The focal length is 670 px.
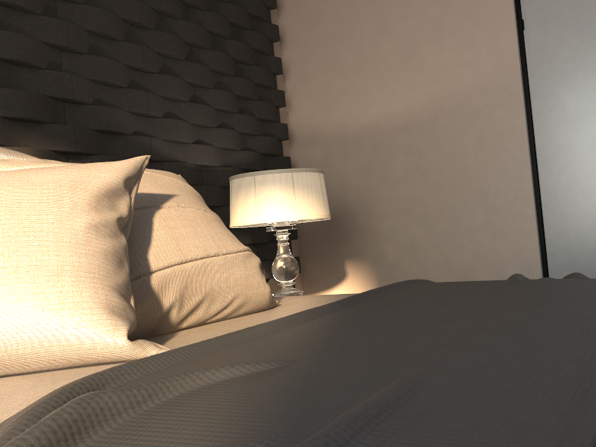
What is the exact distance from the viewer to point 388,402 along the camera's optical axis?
25.0 inches

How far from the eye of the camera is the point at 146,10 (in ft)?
9.99

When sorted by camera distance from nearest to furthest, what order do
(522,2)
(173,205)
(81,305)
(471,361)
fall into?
1. (471,361)
2. (81,305)
3. (173,205)
4. (522,2)

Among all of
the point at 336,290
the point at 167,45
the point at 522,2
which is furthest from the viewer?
the point at 336,290

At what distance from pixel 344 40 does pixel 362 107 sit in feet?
1.40

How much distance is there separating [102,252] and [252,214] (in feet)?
5.76

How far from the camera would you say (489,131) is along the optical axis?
11.7 feet

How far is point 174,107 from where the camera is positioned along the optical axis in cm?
319

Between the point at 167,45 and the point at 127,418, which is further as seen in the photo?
the point at 167,45

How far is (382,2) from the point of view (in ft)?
12.7

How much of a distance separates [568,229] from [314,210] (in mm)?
1446

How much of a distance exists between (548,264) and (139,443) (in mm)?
3202

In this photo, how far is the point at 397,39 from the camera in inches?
151

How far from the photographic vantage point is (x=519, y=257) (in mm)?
3504

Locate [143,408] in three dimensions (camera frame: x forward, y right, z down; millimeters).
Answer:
(734, -160, 194)

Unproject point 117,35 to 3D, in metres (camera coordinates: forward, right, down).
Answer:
(2.87, -0.74, -0.78)

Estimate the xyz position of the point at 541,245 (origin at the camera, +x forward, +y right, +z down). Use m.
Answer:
(3.48, 1.31, 0.12)

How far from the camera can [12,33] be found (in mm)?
2432

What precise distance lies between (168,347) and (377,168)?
281cm

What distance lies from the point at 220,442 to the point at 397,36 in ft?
11.6

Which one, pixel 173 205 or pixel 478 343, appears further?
pixel 173 205

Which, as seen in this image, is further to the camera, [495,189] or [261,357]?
[495,189]

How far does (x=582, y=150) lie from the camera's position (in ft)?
11.1
